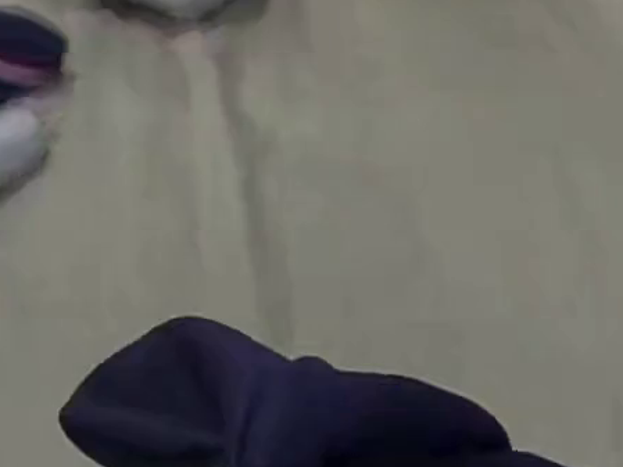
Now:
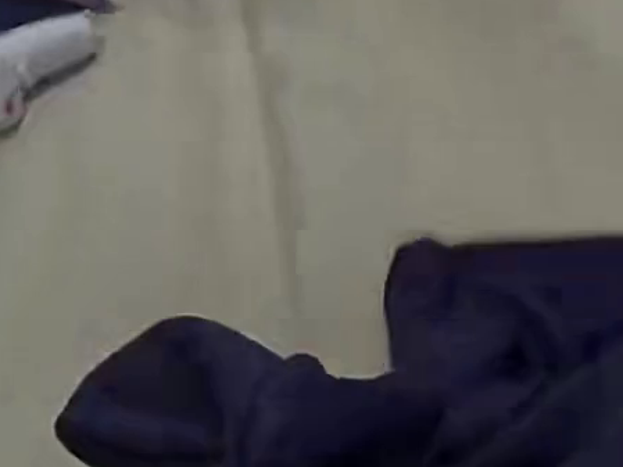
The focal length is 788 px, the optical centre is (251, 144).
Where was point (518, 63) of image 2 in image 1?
[547, 97]
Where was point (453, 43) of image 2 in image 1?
[470, 81]
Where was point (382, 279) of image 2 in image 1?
hidden
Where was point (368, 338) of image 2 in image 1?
out of view
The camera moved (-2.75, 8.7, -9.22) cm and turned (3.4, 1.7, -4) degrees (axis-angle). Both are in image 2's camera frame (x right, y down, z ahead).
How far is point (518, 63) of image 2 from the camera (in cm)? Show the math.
In image 1: (547, 97)
Lens distortion: too large to triangulate
Depth: about 67.9 cm
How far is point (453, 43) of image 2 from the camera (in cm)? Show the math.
In image 1: (470, 81)
Lens distortion: small
Corrected for the turn = (470, 81) rotated by (-3.4, -1.7, 4) degrees = (447, 143)
Disparity in y = 143 - 43 = 100 px
Pixels from centre = 143 - 144 = -1 px
Depth = (focal length * move down - pixels from centre * move ahead) / disparity = (788 * 8.7 - (-1) * (-9.22)) / 100 = (6855.6 - 9.22) / 100 = 6846.38 / 100 = 68.5 cm
